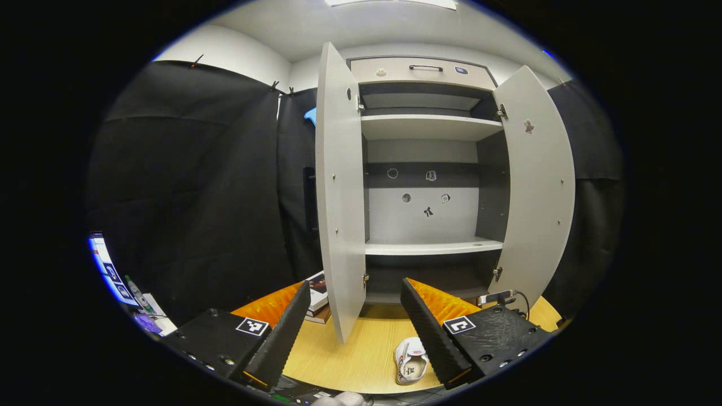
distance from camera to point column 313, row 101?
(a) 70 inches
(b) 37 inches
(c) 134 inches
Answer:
b
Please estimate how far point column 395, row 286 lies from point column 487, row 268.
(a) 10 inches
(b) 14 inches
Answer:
b
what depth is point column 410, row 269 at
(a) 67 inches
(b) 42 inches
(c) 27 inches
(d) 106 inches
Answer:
c
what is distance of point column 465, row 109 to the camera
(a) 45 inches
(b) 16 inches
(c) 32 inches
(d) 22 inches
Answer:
d
